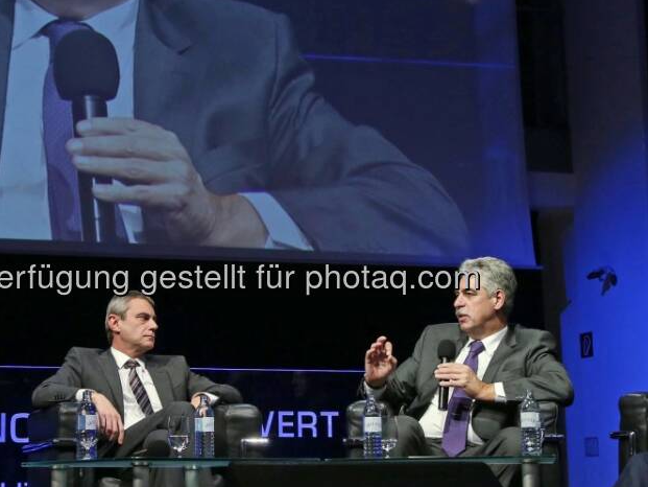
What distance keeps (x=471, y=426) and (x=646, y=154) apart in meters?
3.68

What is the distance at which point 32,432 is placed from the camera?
16.7 feet

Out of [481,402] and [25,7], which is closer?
[481,402]

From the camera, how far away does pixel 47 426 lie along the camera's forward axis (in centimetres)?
497

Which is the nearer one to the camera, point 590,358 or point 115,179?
point 115,179

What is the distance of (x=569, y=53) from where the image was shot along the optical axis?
28.2 feet

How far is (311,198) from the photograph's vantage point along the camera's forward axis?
723 centimetres

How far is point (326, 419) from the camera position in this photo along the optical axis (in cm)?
739

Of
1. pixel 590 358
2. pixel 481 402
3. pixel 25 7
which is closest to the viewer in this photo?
pixel 481 402

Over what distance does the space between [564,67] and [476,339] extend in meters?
3.93

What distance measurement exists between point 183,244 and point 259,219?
1.41 ft

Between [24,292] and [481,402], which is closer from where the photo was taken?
[481,402]

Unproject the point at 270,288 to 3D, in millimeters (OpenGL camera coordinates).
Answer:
(-276, -234, -7535)

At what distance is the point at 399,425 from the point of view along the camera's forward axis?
15.3 feet

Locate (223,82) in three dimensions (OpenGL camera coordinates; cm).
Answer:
(-50, 80, -719)

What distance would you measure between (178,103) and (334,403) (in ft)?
5.63

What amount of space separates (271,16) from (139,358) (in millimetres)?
2747

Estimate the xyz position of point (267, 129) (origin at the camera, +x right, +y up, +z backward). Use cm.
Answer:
(-28, 57, -723)

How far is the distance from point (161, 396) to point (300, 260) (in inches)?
83.3

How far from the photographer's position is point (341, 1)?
7562mm

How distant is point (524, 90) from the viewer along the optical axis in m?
8.55

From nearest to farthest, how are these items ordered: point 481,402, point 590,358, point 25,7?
point 481,402, point 25,7, point 590,358

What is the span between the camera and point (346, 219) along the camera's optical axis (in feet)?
23.9
